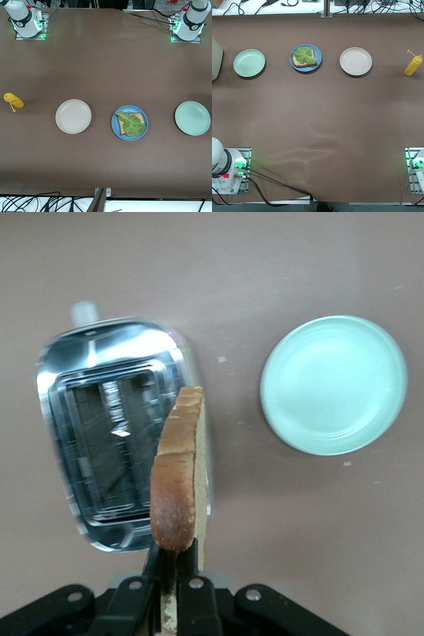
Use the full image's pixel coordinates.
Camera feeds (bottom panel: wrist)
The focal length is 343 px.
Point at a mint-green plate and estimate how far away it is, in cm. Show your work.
Position in the image: (333, 385)
Opposite edges: (260, 385), (407, 385)
Span in pixels = 407 - 260 = 147 px
Real span: about 20.7 cm
Distance from the camera = focal length * real span / span in pixels = 343 * 20.7 / 147 = 48.3 cm
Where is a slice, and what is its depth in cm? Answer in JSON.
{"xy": [176, 477], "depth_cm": 14.4}
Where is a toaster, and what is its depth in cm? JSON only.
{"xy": [114, 446], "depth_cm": 35.6}
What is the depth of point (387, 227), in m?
0.46
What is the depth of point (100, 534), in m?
0.37
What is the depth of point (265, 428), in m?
0.53
